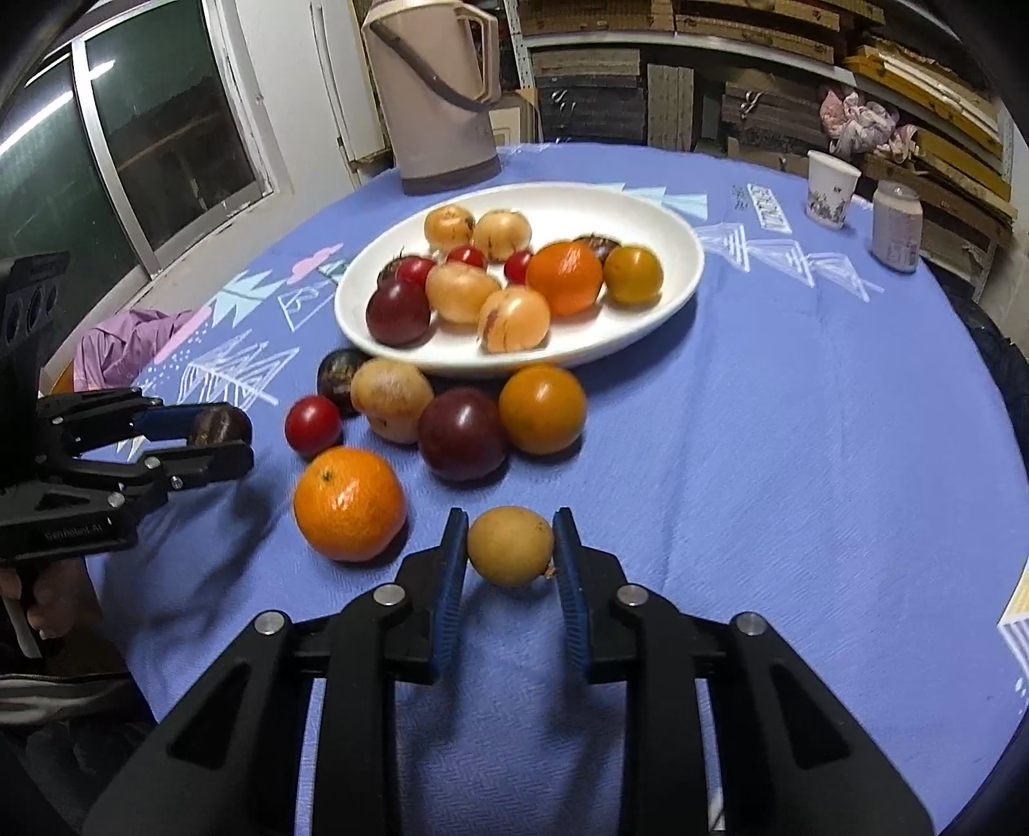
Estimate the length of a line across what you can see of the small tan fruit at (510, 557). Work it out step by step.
Real size: about 2.5 cm
Endpoints: (510, 505), (510, 588)
Apparent size = 588 - 505 = 83 px
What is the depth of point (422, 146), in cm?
44.1
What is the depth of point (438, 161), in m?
0.457
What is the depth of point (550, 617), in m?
0.132
